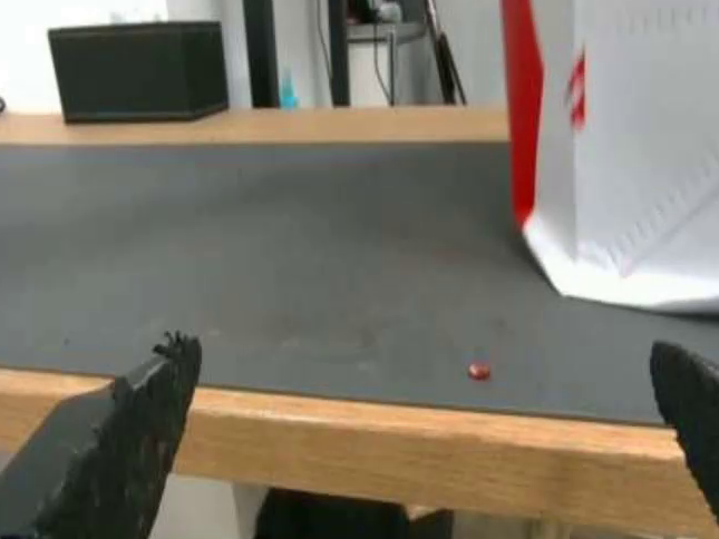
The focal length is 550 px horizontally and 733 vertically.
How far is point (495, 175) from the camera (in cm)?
44.8
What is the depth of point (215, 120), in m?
0.752
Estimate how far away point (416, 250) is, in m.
0.328
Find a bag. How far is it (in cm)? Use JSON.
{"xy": [715, 106], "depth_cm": 22.1}
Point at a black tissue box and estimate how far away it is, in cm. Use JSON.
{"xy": [119, 72], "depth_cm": 74.4}
